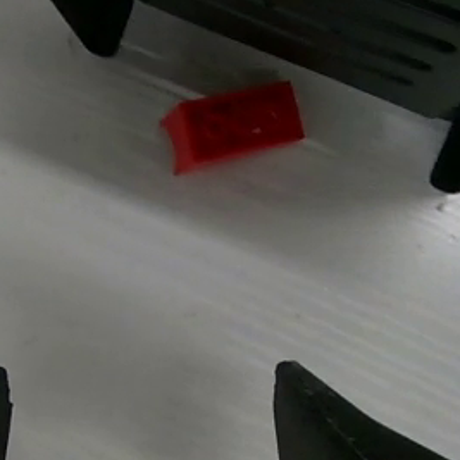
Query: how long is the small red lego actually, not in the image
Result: 3.5 centimeters
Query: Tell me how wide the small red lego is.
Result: 1.7 centimeters
